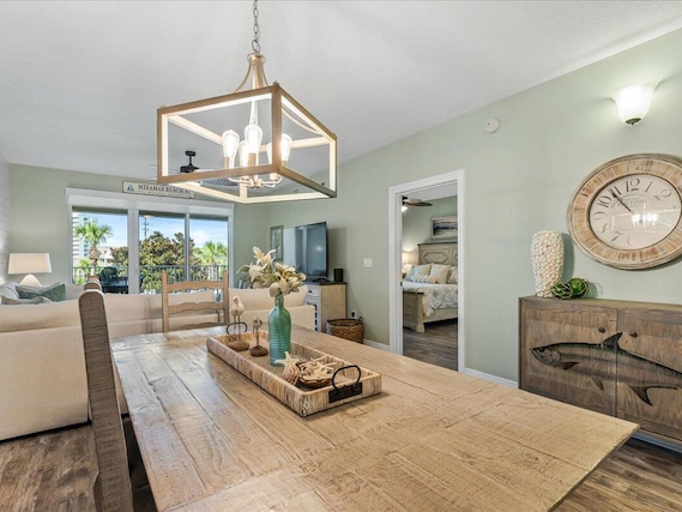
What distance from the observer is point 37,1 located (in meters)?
1.84

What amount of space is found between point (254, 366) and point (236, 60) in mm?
2103

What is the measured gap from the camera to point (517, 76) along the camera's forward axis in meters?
2.61

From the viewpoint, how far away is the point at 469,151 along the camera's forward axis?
128 inches

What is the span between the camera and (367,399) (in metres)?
1.14

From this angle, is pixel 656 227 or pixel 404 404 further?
pixel 656 227

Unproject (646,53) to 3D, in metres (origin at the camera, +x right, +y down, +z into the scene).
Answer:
(1.98, -1.31, 2.20)

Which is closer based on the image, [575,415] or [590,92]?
[575,415]

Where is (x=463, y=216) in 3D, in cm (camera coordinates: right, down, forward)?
(117, -38, 327)

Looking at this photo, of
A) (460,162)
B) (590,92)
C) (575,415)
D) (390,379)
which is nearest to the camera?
(575,415)

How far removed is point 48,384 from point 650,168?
4106 millimetres

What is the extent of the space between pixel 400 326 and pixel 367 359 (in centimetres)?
266

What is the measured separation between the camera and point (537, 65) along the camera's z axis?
246 centimetres

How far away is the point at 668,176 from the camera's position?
207cm

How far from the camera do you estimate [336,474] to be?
739 millimetres

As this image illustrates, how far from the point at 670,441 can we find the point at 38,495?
3283 mm

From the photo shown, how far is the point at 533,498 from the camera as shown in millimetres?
654

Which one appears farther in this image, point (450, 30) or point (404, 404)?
point (450, 30)

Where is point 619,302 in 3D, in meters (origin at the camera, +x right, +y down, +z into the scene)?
(1.80, 0.30, 2.20)

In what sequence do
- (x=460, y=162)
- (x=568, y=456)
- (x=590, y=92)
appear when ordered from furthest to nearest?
1. (x=460, y=162)
2. (x=590, y=92)
3. (x=568, y=456)

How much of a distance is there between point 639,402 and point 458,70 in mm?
2409

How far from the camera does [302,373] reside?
1192 mm

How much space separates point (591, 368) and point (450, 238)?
5.16m
